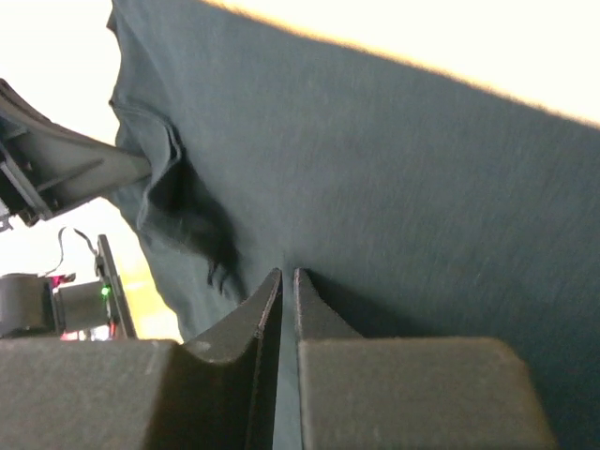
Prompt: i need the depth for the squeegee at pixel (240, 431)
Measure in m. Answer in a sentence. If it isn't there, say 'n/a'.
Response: n/a

Prompt: Please estimate how far point (2, 216) lies from the black cloth at pixel (394, 169). Measure in m. Tell me briefly. If it isn't there, say 'n/a'.
Response: Roughly 0.270 m.

